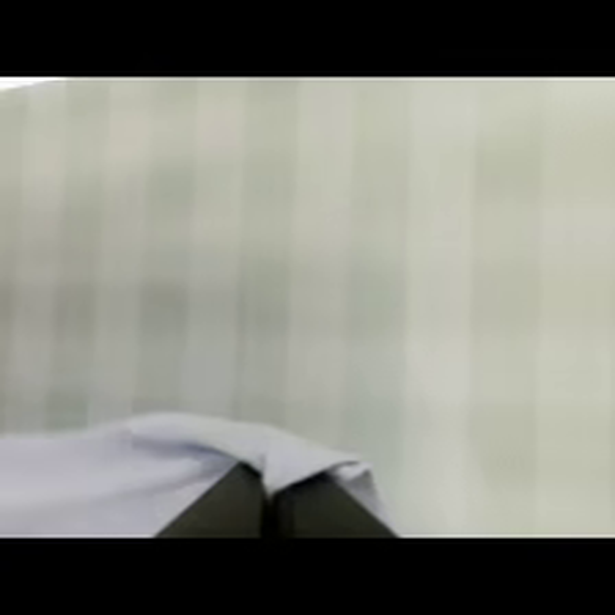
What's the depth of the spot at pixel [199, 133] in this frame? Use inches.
about 18.4 in
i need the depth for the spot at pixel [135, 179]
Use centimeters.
about 48.5 cm
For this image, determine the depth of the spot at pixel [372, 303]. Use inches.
about 16.1 in
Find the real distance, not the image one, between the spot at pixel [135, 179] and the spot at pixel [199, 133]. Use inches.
about 2.4 in
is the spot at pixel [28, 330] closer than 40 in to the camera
yep
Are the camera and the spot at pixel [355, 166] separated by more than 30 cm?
yep
